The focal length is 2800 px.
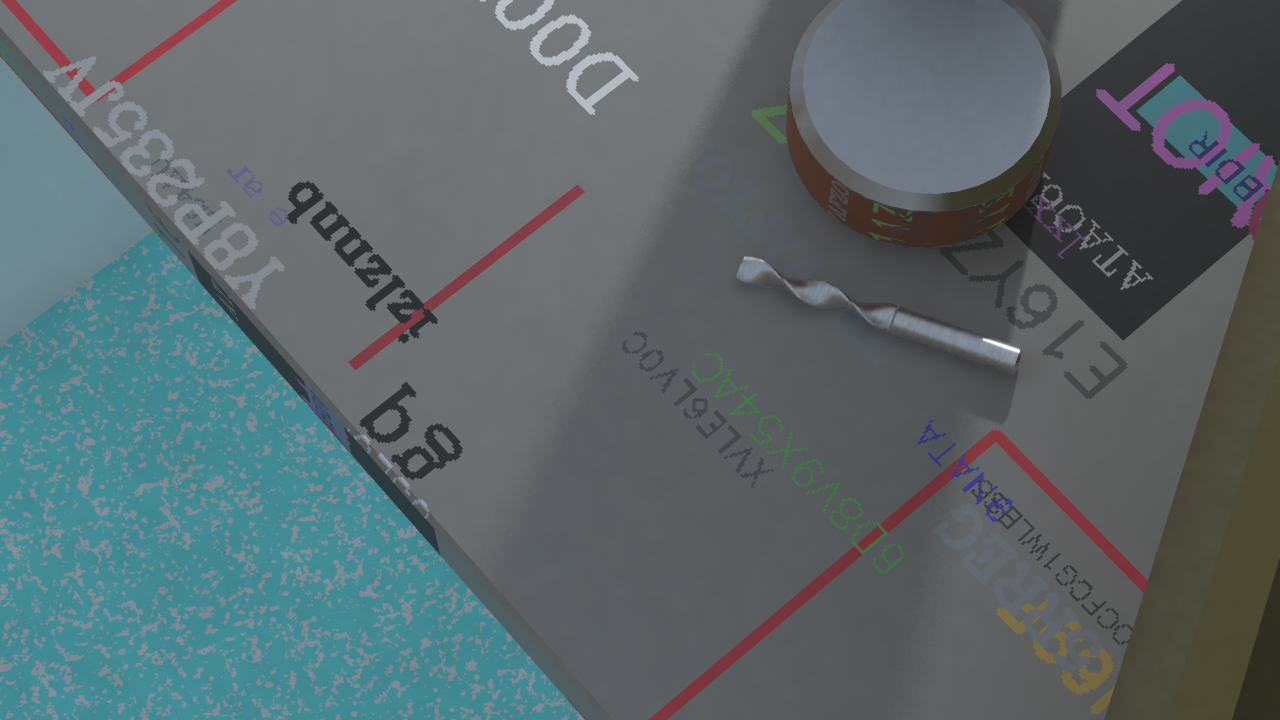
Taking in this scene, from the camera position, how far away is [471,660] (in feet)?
5.40

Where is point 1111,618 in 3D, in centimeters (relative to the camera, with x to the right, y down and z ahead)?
(14.2, 7.8, 83.9)

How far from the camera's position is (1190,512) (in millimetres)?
754

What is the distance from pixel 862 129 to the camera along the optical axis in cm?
86.3

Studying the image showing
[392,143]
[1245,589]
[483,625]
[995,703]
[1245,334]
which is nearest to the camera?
[1245,589]

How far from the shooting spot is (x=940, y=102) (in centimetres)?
86.7

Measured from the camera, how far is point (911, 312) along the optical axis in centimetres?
86.9

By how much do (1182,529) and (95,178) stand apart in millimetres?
1019

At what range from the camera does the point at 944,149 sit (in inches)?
33.88

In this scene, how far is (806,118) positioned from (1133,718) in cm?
24.2

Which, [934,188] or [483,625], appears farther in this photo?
[483,625]

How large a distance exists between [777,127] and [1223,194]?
0.14 meters

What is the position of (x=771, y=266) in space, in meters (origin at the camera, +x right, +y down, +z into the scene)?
(0.041, -0.029, 0.875)

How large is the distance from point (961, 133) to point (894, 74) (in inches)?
1.13

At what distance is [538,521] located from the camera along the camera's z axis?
85.2 centimetres

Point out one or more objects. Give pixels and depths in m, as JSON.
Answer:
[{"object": "can", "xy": [922, 116], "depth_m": 0.865}]

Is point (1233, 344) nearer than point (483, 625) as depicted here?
Yes

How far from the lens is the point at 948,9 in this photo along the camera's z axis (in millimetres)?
879
